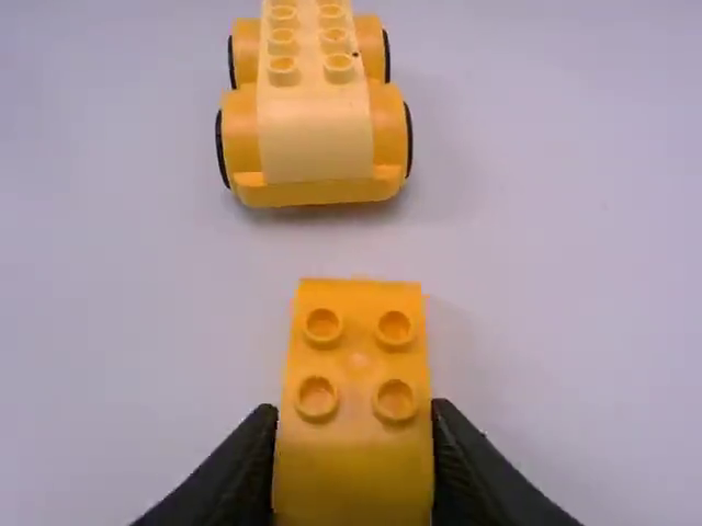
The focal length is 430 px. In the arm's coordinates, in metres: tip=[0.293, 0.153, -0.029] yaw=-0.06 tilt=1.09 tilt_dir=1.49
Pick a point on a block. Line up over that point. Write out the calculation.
Block: pixel (357, 355)
Where the gripper would land: (355, 425)
Offset right in the image ≈ -0.001 m
Offset up in the image ≈ 0.011 m
Image right, in the arm's axes = (cos(yaw), sin(yaw)) = (cos(-0.06), sin(-0.06)) = (0.998, -0.060)
Image up, in the arm's axes = (-sin(yaw), cos(yaw)) = (0.060, 0.998)
Move = offset right × image right + offset up × image up = -0.001 × (0.998, -0.060) + 0.011 × (0.060, 0.998) = (0.000, 0.011) m
Goal = tip + move = (0.293, 0.153) + (0.000, 0.011) = (0.293, 0.164) m
Distance to move = √(0.000² + 0.011²) = 0.011 m
Already lined up (within 0.02 m)? 0.011 < 0.02, so yes
